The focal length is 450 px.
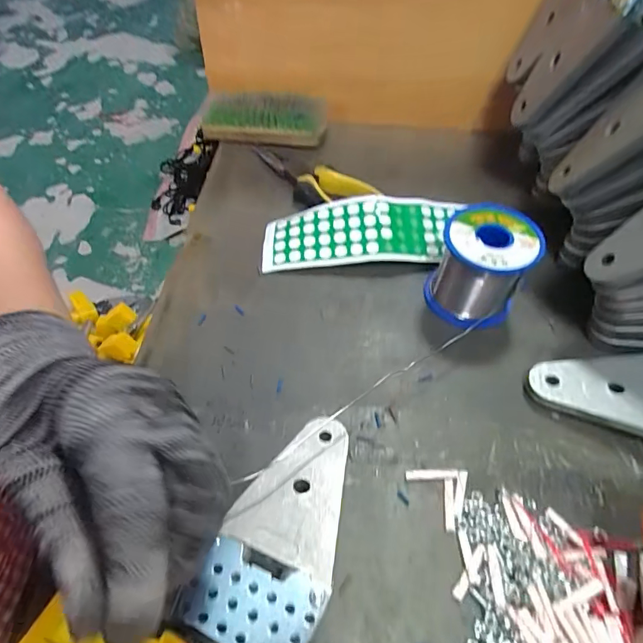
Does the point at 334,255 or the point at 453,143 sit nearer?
the point at 334,255

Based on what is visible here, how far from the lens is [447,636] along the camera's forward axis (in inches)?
8.93

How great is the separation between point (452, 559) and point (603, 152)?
0.923 feet

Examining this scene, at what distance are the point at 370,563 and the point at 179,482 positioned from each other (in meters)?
0.141

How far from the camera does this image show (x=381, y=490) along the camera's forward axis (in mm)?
269

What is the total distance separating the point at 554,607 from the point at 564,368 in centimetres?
15.1

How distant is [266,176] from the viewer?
46.4 centimetres

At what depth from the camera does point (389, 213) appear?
389 millimetres

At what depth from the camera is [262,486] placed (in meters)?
0.251

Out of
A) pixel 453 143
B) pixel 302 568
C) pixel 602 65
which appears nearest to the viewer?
pixel 302 568

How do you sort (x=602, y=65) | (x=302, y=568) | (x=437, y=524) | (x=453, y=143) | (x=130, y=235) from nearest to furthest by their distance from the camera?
(x=302, y=568) < (x=437, y=524) < (x=602, y=65) < (x=453, y=143) < (x=130, y=235)

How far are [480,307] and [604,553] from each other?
0.550ft

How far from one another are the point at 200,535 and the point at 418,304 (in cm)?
25.5

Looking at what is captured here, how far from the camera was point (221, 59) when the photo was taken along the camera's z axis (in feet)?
1.549

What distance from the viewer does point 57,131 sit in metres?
2.027

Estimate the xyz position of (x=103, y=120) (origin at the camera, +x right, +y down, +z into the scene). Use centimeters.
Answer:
(-106.4, -97.5, 212.5)

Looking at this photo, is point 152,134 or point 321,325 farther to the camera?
point 152,134

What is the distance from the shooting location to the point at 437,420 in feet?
0.989

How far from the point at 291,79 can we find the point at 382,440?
434mm

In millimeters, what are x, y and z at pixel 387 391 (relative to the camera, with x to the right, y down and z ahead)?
(44, 49, 312)

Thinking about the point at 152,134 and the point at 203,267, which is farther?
the point at 152,134

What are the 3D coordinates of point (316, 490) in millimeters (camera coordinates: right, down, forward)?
(-4, 97, 252)

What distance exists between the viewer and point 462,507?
0.865ft
